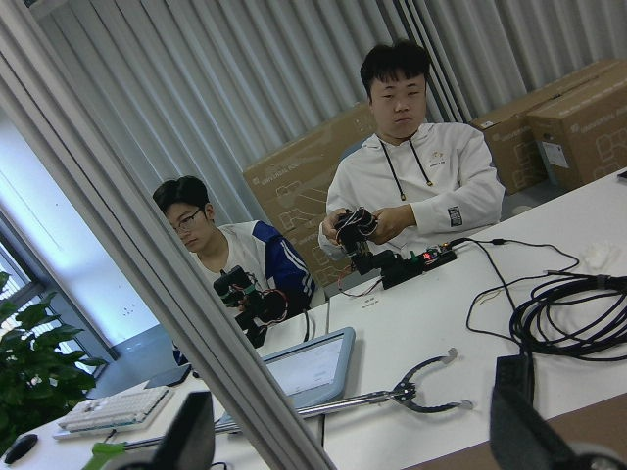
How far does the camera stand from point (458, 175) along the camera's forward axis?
1358 mm

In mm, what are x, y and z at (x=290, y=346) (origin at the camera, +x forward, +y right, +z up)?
(1145, -63, -279)

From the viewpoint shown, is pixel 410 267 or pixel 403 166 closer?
pixel 410 267

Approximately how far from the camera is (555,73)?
2779mm

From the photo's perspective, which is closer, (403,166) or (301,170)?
(403,166)

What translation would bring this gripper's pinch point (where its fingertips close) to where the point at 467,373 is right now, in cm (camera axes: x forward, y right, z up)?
(57.6, 23.4, -16.6)

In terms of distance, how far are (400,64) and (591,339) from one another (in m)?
1.000

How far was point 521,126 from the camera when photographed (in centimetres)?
256.3

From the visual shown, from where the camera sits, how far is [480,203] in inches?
50.19

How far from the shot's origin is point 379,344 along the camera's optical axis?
967mm

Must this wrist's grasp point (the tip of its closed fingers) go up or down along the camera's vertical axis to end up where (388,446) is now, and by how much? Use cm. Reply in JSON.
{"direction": "down", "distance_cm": 26.2}

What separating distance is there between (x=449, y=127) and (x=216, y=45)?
213.8 centimetres

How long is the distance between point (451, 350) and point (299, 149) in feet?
6.942

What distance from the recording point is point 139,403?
1.144 m

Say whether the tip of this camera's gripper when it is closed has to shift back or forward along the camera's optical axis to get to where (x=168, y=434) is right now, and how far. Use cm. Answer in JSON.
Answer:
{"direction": "back", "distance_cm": 4.2}

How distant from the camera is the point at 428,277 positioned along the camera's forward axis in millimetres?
1090

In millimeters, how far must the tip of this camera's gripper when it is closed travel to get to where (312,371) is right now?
822

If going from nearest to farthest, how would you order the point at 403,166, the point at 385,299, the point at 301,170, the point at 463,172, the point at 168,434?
the point at 168,434 → the point at 385,299 → the point at 463,172 → the point at 403,166 → the point at 301,170

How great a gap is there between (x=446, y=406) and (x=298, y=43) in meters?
2.739

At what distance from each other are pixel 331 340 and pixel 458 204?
552 mm

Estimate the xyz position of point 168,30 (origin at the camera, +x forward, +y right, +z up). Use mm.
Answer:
(2992, -964, 1344)

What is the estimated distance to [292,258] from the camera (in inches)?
63.12

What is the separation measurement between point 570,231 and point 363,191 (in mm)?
683

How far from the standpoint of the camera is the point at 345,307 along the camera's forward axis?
1208 millimetres

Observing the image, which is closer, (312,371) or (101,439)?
(312,371)

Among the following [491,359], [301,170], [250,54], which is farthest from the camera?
[250,54]

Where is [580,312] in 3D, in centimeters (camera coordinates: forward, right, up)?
(72.0, 41.9, -12.3)
